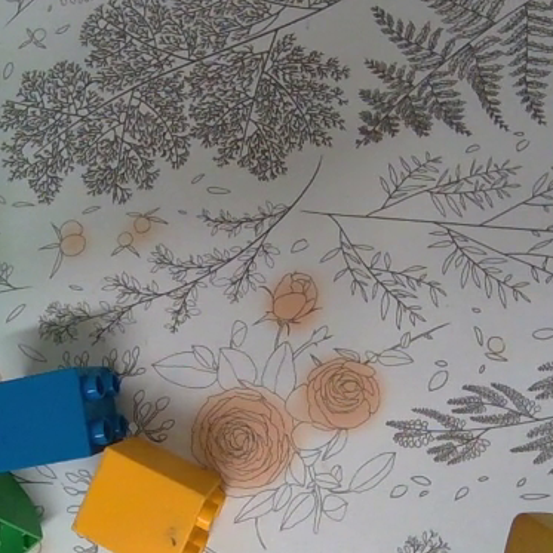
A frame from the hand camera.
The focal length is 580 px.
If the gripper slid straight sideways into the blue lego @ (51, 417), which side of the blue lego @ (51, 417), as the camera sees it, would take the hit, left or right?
right
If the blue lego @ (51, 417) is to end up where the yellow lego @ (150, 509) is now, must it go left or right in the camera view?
right
